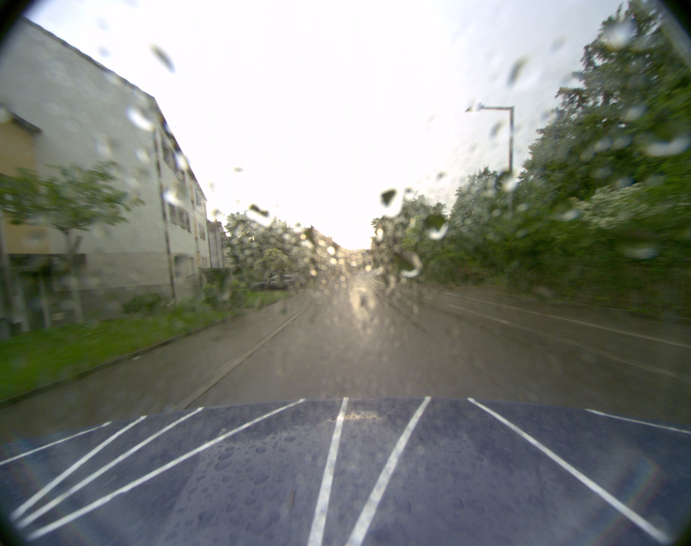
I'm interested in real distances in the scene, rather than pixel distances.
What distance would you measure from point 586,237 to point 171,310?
13296 millimetres

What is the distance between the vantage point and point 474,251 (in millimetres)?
22511

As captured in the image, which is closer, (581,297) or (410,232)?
(581,297)

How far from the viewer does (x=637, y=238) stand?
5.83 meters

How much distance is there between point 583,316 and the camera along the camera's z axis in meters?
7.03

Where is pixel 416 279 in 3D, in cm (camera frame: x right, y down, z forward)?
(733, 42, 2540)

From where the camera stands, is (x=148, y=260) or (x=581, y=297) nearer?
(x=581, y=297)

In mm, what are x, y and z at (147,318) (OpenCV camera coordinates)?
(-6498, 1398, 7902)

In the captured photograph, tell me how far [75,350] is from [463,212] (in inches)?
977

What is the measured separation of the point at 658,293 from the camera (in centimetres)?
551

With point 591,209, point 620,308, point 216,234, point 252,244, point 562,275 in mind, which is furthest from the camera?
point 252,244

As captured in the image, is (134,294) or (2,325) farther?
(134,294)

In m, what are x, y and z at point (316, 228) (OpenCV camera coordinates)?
(-8.95, -13.77, 70.26)

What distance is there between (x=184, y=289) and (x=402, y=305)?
1140cm

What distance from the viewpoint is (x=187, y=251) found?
1459 cm

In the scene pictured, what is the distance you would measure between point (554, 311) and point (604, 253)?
2.33 m

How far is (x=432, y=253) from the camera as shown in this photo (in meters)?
22.0

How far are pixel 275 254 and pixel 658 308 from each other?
29.9m

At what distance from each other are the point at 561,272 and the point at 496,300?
289 centimetres

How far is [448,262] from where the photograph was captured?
55.9ft

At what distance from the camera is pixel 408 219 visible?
34.1 metres

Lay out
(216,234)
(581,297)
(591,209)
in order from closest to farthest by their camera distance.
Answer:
(581,297)
(591,209)
(216,234)

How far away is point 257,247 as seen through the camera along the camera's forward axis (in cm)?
4048
